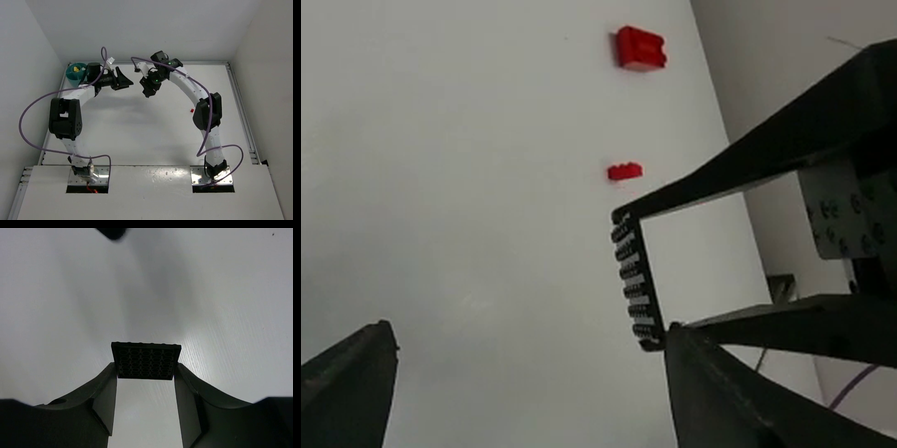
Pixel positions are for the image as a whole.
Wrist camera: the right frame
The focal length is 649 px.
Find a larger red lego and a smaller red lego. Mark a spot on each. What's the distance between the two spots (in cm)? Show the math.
Larger red lego: at (642, 46), depth: about 57.4 cm
Smaller red lego: at (625, 169), depth: about 53.4 cm
Difference in the image plane: about 11.6 cm
Depth difference = 57.4 - 53.4 = 4.0 cm
Total distance = sqrt(difference in the image plane^2 + depth difference^2) = sqrt(11.6^2 + 4.0^2) = 12.3 cm
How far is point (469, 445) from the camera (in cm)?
37.6
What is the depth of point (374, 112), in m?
0.345
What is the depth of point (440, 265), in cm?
37.1
